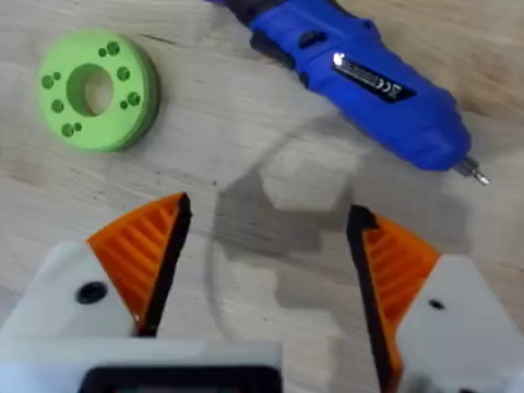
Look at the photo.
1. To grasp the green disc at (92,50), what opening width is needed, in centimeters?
9 centimeters.
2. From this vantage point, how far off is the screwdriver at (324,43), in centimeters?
24 centimeters.
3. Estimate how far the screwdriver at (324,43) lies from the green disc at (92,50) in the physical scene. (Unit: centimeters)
17 centimeters.
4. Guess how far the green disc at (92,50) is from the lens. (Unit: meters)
0.28 meters.
